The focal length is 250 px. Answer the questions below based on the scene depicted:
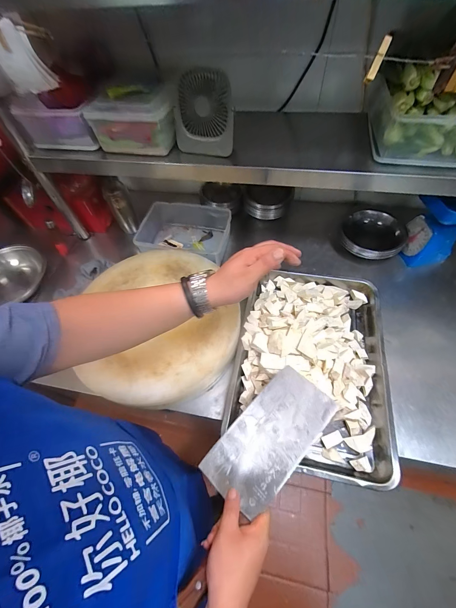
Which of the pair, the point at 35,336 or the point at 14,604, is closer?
the point at 14,604

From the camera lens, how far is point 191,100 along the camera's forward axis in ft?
1.599

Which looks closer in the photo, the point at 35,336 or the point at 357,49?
the point at 35,336

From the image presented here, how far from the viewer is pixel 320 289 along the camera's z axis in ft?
2.236

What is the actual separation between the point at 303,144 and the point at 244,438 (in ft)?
2.191

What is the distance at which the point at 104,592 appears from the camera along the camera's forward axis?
0.194m

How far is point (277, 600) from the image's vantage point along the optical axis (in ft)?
2.945

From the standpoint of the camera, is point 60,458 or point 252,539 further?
point 252,539

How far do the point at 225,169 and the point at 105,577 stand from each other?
623mm

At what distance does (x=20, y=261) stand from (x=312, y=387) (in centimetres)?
87.5

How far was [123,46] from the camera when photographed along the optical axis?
49.5 cm

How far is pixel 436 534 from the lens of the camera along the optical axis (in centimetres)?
93.9

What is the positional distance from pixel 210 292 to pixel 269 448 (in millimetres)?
277

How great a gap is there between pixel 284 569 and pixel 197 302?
3.854 feet

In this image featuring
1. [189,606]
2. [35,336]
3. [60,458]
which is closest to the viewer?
[60,458]

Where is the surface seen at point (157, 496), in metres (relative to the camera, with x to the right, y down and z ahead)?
(-0.089, 0.244, 0.320)

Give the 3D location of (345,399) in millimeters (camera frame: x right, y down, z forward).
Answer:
(247, 200, 531)

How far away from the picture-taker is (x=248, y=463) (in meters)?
0.407

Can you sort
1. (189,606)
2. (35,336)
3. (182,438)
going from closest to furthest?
(35,336)
(189,606)
(182,438)

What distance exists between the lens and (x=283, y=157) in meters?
0.639

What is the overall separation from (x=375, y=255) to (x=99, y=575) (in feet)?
2.567

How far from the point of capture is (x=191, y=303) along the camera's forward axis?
1.196ft

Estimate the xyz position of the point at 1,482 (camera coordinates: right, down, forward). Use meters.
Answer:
(-0.175, 0.138, 0.195)
